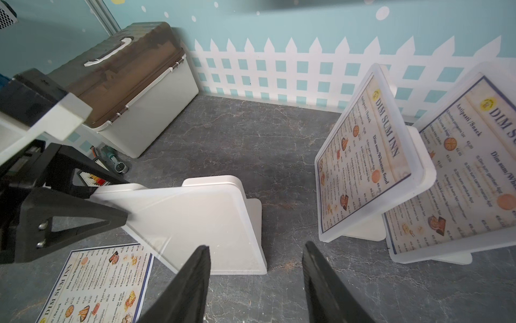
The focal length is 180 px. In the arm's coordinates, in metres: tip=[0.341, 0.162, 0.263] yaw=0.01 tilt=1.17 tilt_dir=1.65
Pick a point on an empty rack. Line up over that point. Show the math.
Empty rack: pixel (195, 221)
Where the gripper would land: (282, 301)
Error right in the picture ≈ -0.082 m
Error up in the picture ≈ 0.058 m
Picture right, in the arm's axes = (cos(yaw), sin(yaw)) = (cos(0.01), sin(0.01)) = (1.000, 0.010)
Picture up, in the arm's axes = (-sin(yaw), cos(yaw)) = (-0.010, 1.000)
Move = error right · picture right + error up · picture up = -0.082 · (1.000, 0.010) + 0.058 · (-0.010, 1.000) = (-0.083, 0.057) m
Target = tip + move = (0.341, 0.162) + (-0.083, 0.057) = (0.258, 0.219) m
Distance to move = √((-0.083)² + 0.057²) = 0.101 m
Lined up to begin with (within 0.02 m)? 0.101 ≥ 0.02, so no
